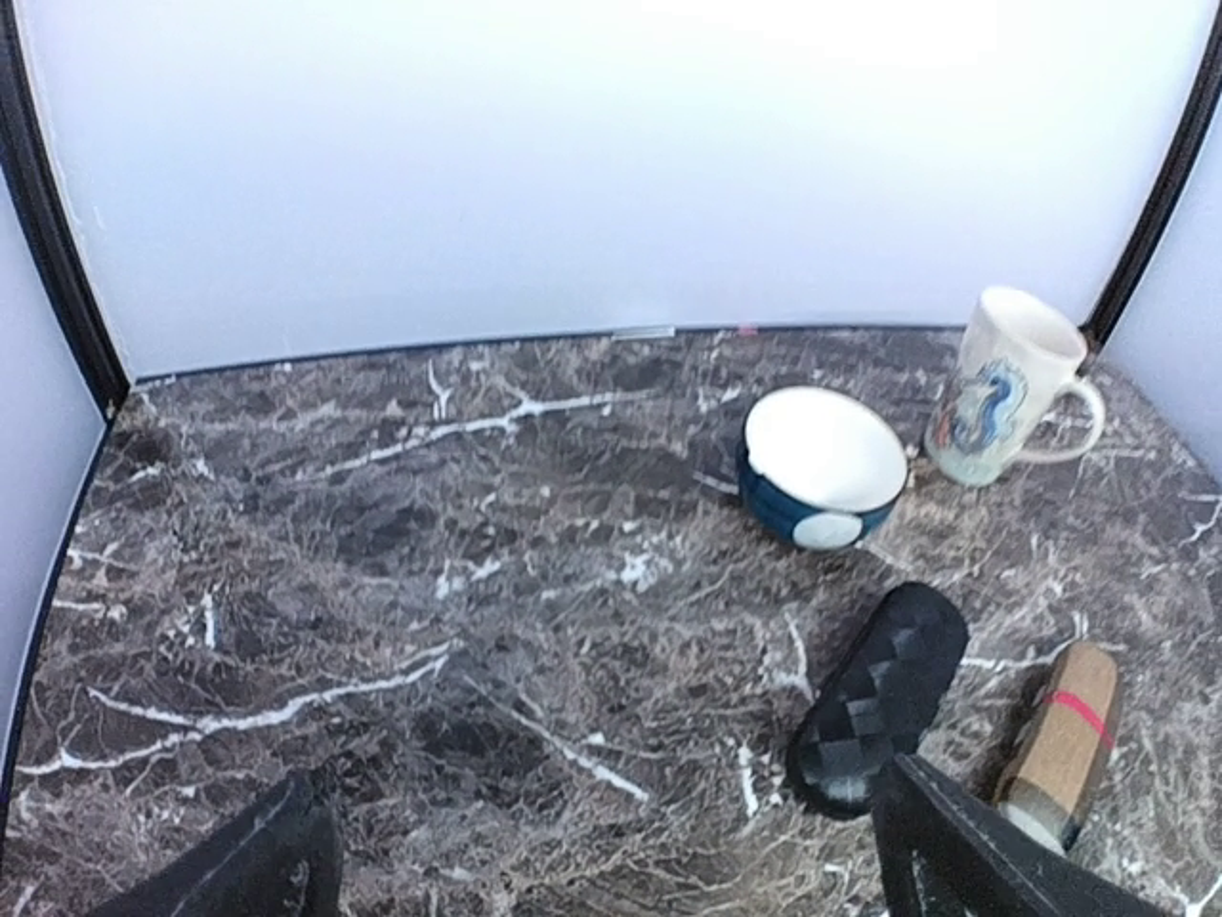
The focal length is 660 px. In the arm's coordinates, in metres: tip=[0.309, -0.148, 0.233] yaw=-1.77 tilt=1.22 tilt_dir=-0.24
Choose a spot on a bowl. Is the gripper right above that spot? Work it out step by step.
Bowl: pixel (821, 459)
Going straight down, the gripper lands: below the image
Offset right in the image ≈ 0.157 m
Offset up in the image ≈ 0.260 m
Image right, in the arm's axes = (cos(yaw), sin(yaw)) = (cos(-1.77), sin(-1.77)) = (-0.198, -0.980)
Image up, in the arm's axes = (-sin(yaw), cos(yaw)) = (0.980, -0.198)
Move = offset right × image right + offset up × image up = 0.157 × (-0.198, -0.980) + 0.260 × (0.980, -0.198) = (0.224, -0.205) m
New position = tip + move = (0.309, -0.148) + (0.224, -0.205) = (0.533, -0.353) m
Distance to move = √(0.224² + (-0.205)²) = 0.304 m
Lined up (within 0.02 m)? 0.304 ≥ 0.02, so no
